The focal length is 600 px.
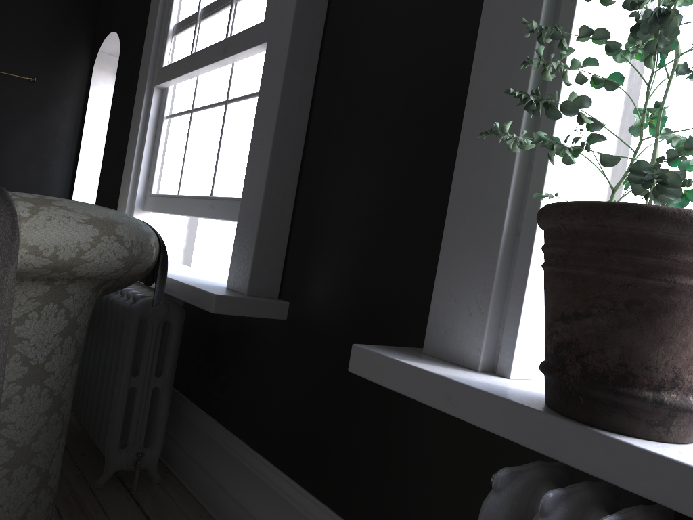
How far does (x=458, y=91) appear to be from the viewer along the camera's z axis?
1651 mm

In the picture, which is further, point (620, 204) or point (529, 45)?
point (529, 45)

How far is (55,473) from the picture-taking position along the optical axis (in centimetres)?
192

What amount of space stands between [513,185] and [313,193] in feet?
3.31

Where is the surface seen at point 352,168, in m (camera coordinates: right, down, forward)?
(0.02, -0.34, 2.00)

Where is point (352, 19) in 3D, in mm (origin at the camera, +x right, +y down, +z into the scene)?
(23, -889, 2111)

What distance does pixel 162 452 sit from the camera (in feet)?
9.47

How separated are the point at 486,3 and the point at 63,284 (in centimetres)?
133

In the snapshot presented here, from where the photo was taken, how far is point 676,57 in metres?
0.98

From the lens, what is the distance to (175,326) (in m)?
2.57

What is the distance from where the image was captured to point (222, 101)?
2.85m

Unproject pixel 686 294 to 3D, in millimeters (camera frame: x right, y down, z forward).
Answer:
(486, 33, 858)

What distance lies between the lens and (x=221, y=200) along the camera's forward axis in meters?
2.66

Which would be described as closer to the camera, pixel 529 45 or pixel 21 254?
pixel 529 45

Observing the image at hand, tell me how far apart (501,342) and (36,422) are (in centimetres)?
133

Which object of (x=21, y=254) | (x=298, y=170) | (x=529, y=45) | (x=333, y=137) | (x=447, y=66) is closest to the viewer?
(x=529, y=45)

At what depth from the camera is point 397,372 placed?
1273mm

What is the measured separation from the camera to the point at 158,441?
2.58m

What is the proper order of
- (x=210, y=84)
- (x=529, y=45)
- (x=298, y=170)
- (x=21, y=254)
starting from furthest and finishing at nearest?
(x=210, y=84) → (x=298, y=170) → (x=21, y=254) → (x=529, y=45)

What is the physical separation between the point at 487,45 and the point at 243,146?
1.44 m

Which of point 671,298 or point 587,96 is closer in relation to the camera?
point 671,298

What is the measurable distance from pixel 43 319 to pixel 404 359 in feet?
3.38

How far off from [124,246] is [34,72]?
14.3ft
